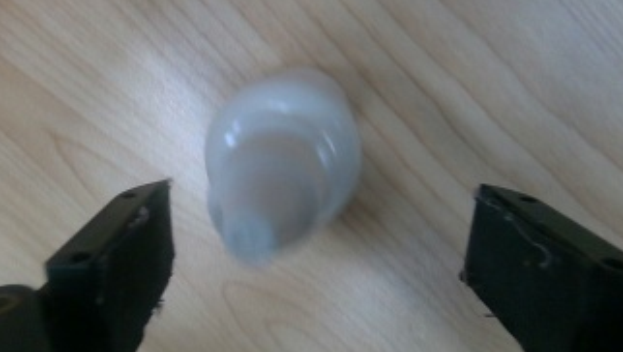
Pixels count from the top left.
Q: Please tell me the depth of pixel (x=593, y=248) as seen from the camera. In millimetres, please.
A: About 73 millimetres.
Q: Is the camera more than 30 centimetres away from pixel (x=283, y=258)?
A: No.
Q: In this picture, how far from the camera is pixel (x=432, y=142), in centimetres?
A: About 12.8 centimetres.
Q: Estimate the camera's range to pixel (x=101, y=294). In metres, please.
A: About 0.065 metres.
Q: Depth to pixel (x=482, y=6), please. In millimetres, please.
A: About 117 millimetres.
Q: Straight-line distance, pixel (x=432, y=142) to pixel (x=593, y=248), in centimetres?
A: About 6.0 centimetres.
